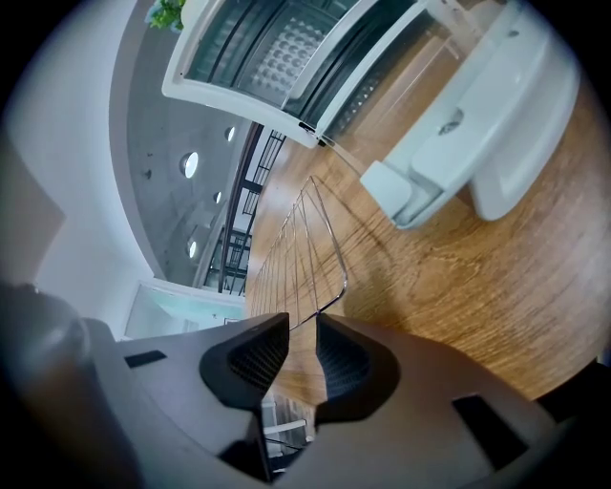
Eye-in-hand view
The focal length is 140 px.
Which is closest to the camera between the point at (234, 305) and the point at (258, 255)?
The point at (258, 255) is closer to the camera.
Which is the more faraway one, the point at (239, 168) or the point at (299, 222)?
The point at (239, 168) is the more distant one.
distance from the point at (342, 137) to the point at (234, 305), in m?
2.797 m
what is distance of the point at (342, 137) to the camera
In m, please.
Somewhere near 0.182 m.
